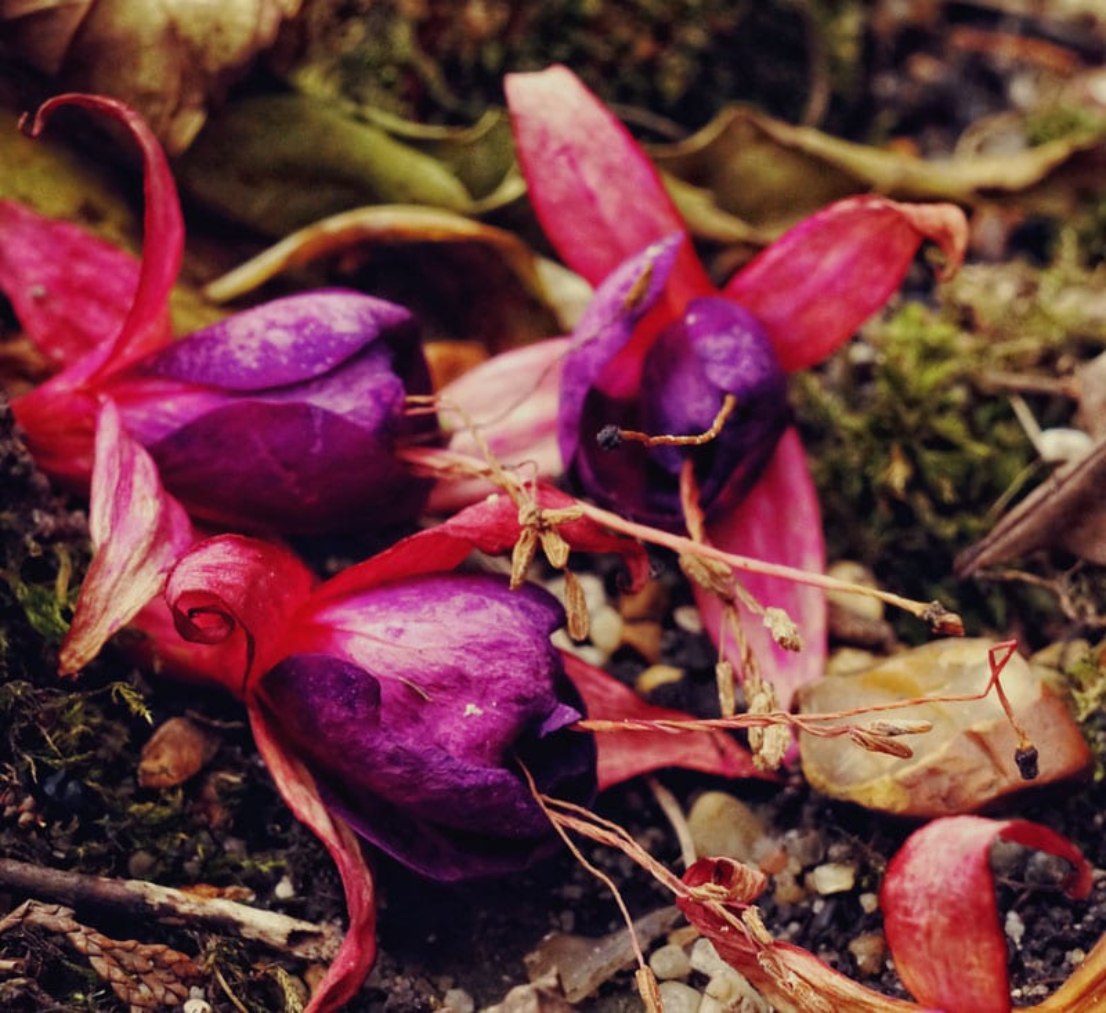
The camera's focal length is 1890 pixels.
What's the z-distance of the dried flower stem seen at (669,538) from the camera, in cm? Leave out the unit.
11.2
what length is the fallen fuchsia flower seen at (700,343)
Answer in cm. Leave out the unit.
4.4
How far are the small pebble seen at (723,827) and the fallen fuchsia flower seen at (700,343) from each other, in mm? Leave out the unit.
31
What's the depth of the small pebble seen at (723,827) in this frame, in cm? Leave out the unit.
12.2
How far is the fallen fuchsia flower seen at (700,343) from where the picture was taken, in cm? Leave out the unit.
12.2
